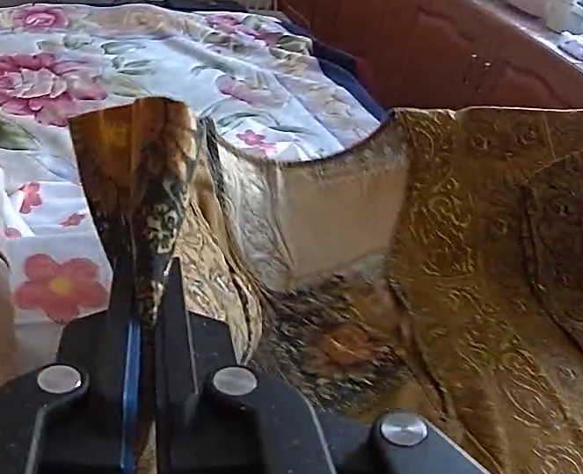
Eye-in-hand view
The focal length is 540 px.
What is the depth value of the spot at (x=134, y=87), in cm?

101.8 cm

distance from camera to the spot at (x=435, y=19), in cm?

165.4 cm

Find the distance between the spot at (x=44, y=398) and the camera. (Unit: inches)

2.8 in

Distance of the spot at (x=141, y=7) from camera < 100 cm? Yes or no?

No

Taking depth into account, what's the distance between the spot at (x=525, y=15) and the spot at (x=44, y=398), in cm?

190.6 cm

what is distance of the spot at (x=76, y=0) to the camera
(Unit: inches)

61.7 in

